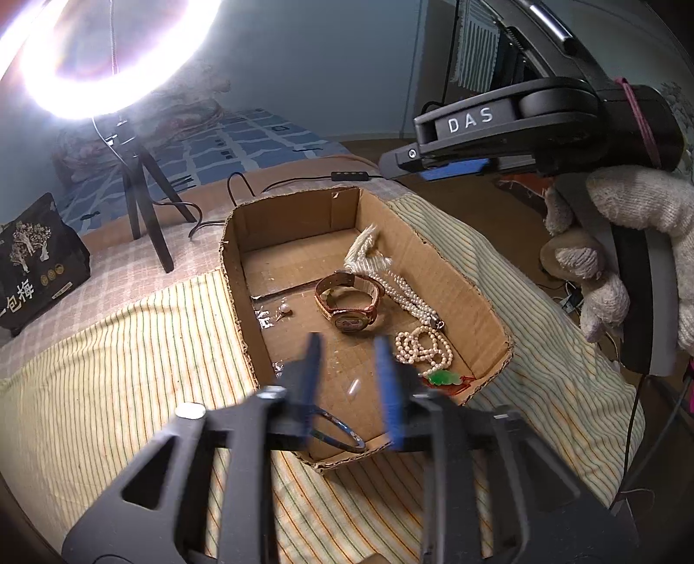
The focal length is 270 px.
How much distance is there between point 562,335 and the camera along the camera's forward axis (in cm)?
24.6

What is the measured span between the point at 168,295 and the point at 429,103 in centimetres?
188.3

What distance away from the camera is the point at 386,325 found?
0.799 feet

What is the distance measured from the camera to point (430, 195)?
119.4 centimetres

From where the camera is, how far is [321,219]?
1.064ft

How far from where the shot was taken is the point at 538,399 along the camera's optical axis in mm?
187

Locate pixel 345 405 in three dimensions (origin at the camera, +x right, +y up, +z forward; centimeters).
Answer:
(-0.2, -9.9, 18.5)

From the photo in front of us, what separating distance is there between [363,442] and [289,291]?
0.159m

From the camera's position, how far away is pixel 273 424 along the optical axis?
65mm

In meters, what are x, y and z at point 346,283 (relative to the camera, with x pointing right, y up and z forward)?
(-0.001, -0.009, 0.262)

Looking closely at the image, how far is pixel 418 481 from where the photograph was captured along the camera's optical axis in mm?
147

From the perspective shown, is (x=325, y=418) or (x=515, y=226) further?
(x=515, y=226)

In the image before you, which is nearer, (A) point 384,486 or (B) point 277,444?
(B) point 277,444

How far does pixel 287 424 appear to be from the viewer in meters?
0.067

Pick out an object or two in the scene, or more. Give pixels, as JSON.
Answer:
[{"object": "box", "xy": [443, 256]}]

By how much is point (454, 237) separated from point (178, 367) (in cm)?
36.7

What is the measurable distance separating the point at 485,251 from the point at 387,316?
0.191 meters

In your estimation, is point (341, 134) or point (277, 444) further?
point (341, 134)
